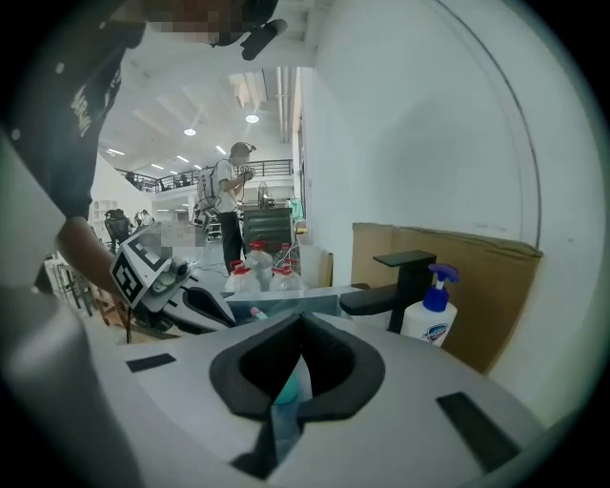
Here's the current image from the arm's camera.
What's farther from the viewpoint: the surface at (332, 298) or the surface at (254, 112)?

the surface at (254, 112)

What's farther from the viewpoint: the surface at (308, 240) or the surface at (283, 182)?

the surface at (283, 182)

What's farther from the viewpoint: the surface at (386, 202) or the surface at (232, 236)?

the surface at (232, 236)

what is distance of the surface at (376, 202) to the camera
Roughly is fine.

0.5 metres

What distance is there between the surface at (254, 112) and the surface at (386, 202)? Roughly is fine.

6.0 metres

